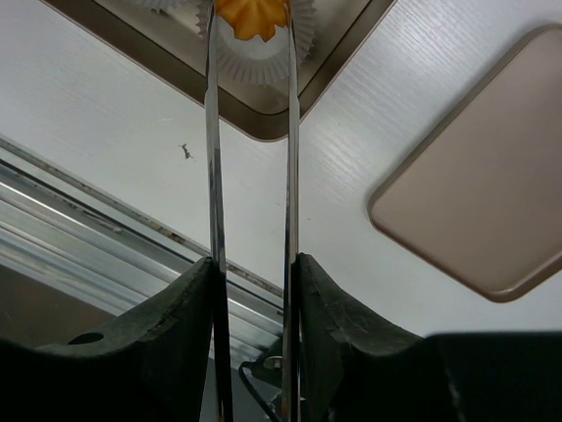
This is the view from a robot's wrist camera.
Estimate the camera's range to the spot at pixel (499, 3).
It's about 245 millimeters away.

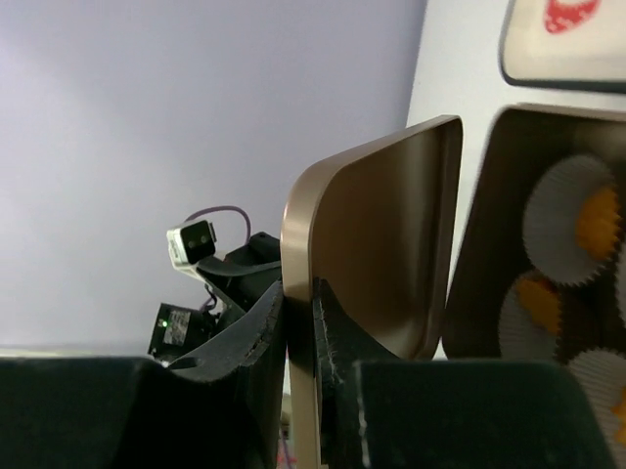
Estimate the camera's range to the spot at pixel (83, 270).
It's about 883 millimeters away.

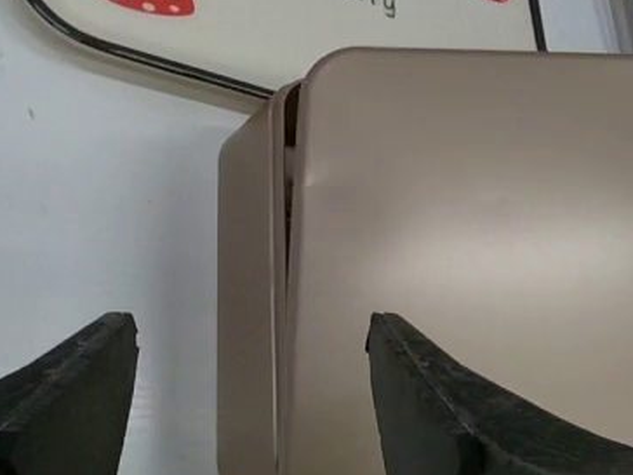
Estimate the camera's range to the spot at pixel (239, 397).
It's about 263 millimeters away.

